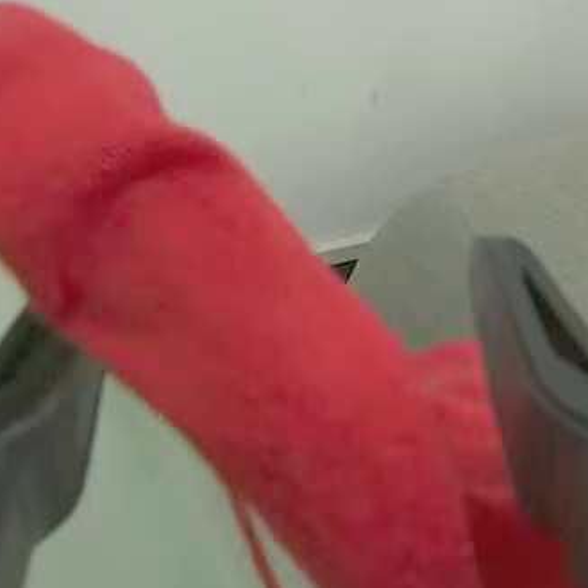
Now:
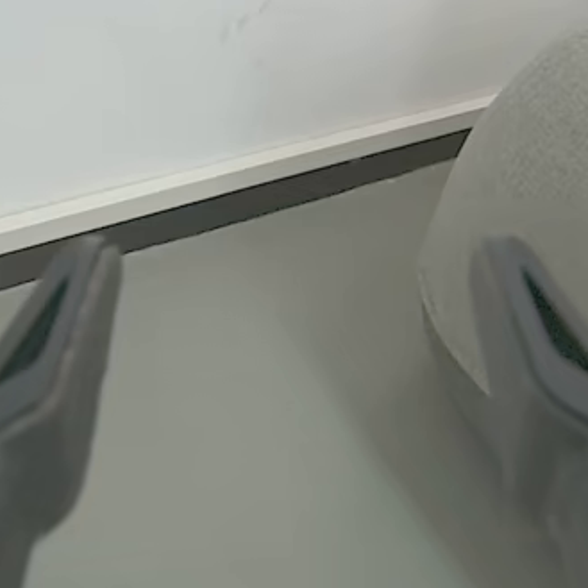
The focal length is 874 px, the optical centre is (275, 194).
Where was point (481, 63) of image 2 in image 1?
[399, 197]
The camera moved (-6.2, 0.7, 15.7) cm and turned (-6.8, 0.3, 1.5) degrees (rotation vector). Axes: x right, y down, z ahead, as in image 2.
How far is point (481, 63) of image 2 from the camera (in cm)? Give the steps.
Same point in image 1: (399, 197)
Lens distortion: small
Without the rotation = (399, 197) rotated by (6.8, -0.3, -1.5) degrees = (394, 90)
Parallax in x = 394 - 481 = -87 px
Pixels from centre = 394 - 275 = 119 px
Depth = (focal length · move right - pixels from centre · move ahead) / parallax = (874 · (-6.2) - 119 · 15.7) / (-87) = (-5418.8 - 1868.3) / (-87) = -7287.1 / (-87) = 83.8 cm
